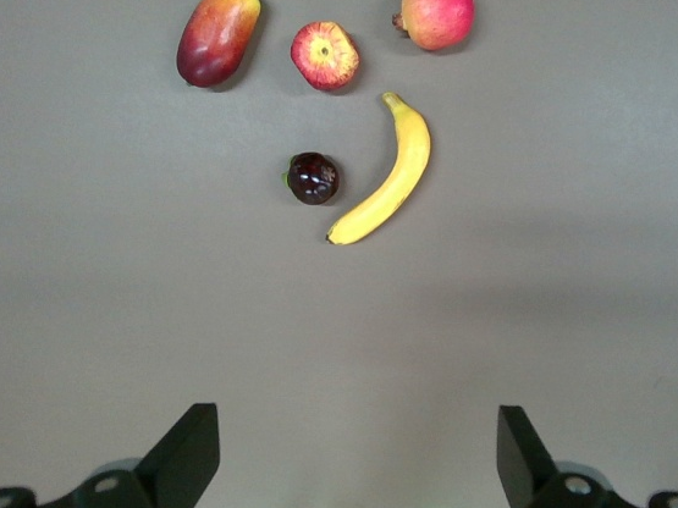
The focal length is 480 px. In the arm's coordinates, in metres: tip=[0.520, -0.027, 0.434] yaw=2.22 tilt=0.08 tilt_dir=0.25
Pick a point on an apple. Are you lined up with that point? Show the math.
Apple: at (325, 55)
Where the gripper would land: (389, 245)
Gap right in the image ~ -0.061 m
Gap up in the image ~ 0.214 m
Image right, in the arm's axes = (cos(yaw), sin(yaw)) = (cos(2.22), sin(2.22)) = (-0.605, 0.797)
Image up, in the arm's axes = (-sin(yaw), cos(yaw)) = (-0.797, -0.605)
Move = gap right * image right + gap up * image up = -0.061 * (-0.605, 0.797) + 0.214 * (-0.797, -0.605) = (-0.134, -0.178) m
New position = tip + move = (0.520, -0.027) + (-0.134, -0.178) = (0.386, -0.205) m
Length of the move = sqrt((-0.134)**2 + (-0.178)**2) = 0.223 m
Lined up (within 0.02 m)? 0.223 >= 0.02, so no
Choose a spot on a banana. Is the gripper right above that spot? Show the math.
Banana: at (365, 217)
Where the gripper would land: (389, 245)
Gap right in the image ~ -0.026 m
Gap up in the image ~ 0.039 m
Image right, in the arm's axes = (cos(yaw), sin(yaw)) = (cos(2.22), sin(2.22)) = (-0.605, 0.797)
Image up, in the arm's axes = (-sin(yaw), cos(yaw)) = (-0.797, -0.605)
Move = gap right * image right + gap up * image up = -0.026 * (-0.605, 0.797) + 0.039 * (-0.797, -0.605) = (-0.015, -0.044) m
New position = tip + move = (0.520, -0.027) + (-0.015, -0.044) = (0.505, -0.071) m
Length of the move = sqrt((-0.015)**2 + (-0.044)**2) = 0.046 m
Lined up (within 0.02 m)? 0.046 >= 0.02, so no
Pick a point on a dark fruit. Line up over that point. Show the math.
Dark fruit: at (312, 177)
Where the gripper would land: (389, 245)
Gap right in the image ~ -0.084 m
Gap up in the image ~ 0.086 m
Image right, in the arm's axes = (cos(yaw), sin(yaw)) = (cos(2.22), sin(2.22)) = (-0.605, 0.797)
Image up, in the arm's axes = (-sin(yaw), cos(yaw)) = (-0.797, -0.605)
Move = gap right * image right + gap up * image up = -0.084 * (-0.605, 0.797) + 0.086 * (-0.797, -0.605) = (-0.018, -0.119) m
New position = tip + move = (0.520, -0.027) + (-0.018, -0.119) = (0.502, -0.146) m
Length of the move = sqrt((-0.018)**2 + (-0.119)**2) = 0.120 m
Lined up before the move (within 0.02 m)? 0.120 >= 0.02, so no
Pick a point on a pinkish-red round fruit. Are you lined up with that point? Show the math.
Pinkish-red round fruit: at (436, 14)
Where the gripper would land: (389, 245)
Gap right in the image ~ 0.056 m
Gap up in the image ~ 0.249 m
Image right, in the arm's axes = (cos(yaw), sin(yaw)) = (cos(2.22), sin(2.22)) = (-0.605, 0.797)
Image up, in the arm's axes = (-sin(yaw), cos(yaw)) = (-0.797, -0.605)
Move = gap right * image right + gap up * image up = 0.056 * (-0.605, 0.797) + 0.249 * (-0.797, -0.605) = (-0.232, -0.106) m
New position = tip + move = (0.520, -0.027) + (-0.232, -0.106) = (0.288, -0.133) m
Length of the move = sqrt((-0.232)**2 + (-0.106)**2) = 0.255 m
Lined up (within 0.02 m)? 0.255 >= 0.02, so no
